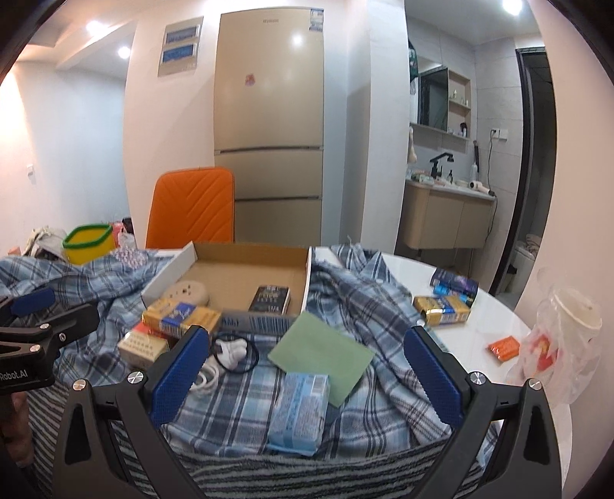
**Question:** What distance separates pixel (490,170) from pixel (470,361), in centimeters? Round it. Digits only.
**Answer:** 195

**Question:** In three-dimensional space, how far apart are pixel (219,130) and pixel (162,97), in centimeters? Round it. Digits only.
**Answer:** 87

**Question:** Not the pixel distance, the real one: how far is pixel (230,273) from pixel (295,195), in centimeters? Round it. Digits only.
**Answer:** 78

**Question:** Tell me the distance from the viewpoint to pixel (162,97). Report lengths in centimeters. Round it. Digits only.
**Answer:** 115

